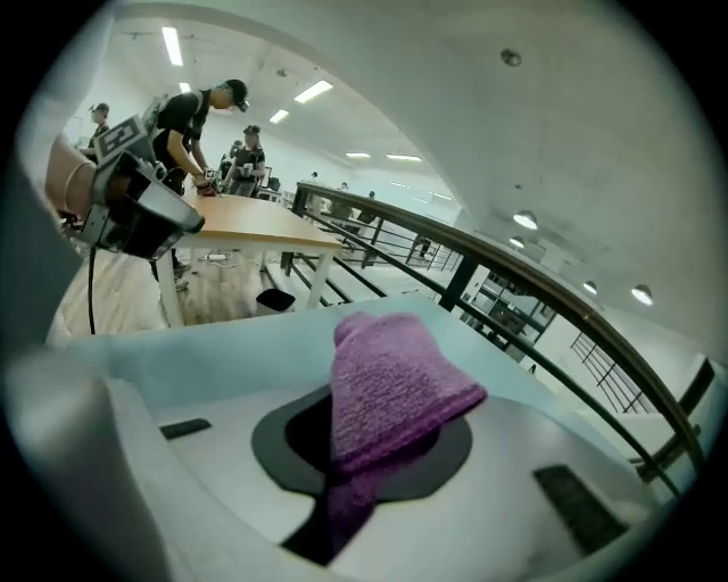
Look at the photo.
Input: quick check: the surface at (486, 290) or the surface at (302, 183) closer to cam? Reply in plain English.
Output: The surface at (302, 183) sits closer.
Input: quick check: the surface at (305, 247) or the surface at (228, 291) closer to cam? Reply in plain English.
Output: The surface at (305, 247) sits closer.
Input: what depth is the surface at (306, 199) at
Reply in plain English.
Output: The camera is 1.38 meters from the surface at (306, 199).
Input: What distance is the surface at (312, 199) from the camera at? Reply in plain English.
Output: Estimated at 1.42 meters.
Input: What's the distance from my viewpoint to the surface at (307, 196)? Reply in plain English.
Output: Roughly 1.37 meters from the viewpoint.
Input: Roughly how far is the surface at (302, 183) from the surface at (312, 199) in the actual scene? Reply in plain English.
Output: Somewhere around 0.17 meters.
